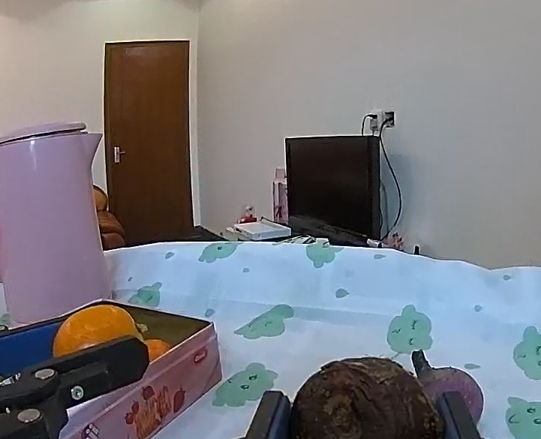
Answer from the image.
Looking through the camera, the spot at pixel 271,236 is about 2.41m away.
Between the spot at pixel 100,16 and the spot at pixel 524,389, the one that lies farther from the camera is the spot at pixel 100,16.
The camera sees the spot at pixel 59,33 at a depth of 3.94m.
